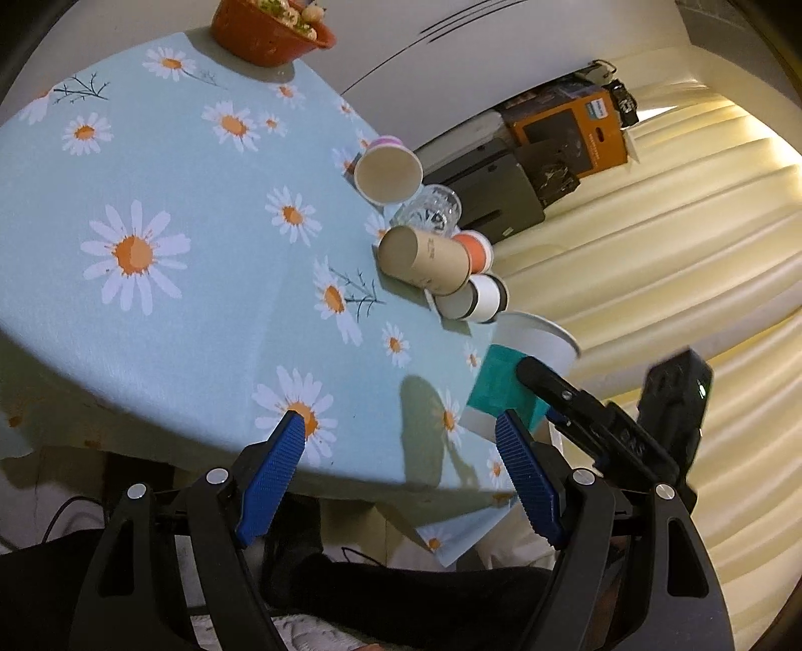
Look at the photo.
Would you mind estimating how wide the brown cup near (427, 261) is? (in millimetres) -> roughly 55 millimetres
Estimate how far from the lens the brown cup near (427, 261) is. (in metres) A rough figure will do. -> roughly 0.29 metres
